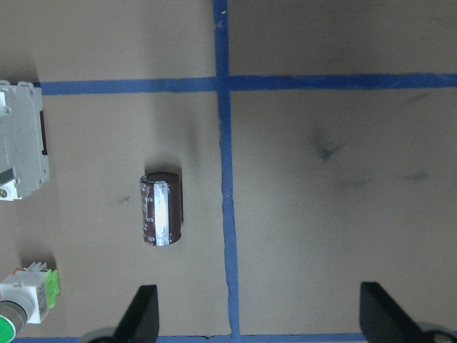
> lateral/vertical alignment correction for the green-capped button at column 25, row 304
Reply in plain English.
Translate 0.17 meters to the left and 0.05 meters down.
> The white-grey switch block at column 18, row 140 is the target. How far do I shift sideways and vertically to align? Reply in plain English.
You'd go 0.16 meters to the left and 0.07 meters up.
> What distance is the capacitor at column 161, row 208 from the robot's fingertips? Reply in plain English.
It measures 0.11 meters.
